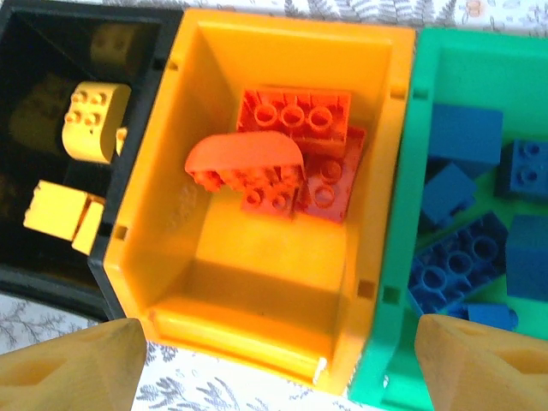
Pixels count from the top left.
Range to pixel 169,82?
about 169 mm
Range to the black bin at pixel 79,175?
about 255 mm
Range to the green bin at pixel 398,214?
about 138 mm
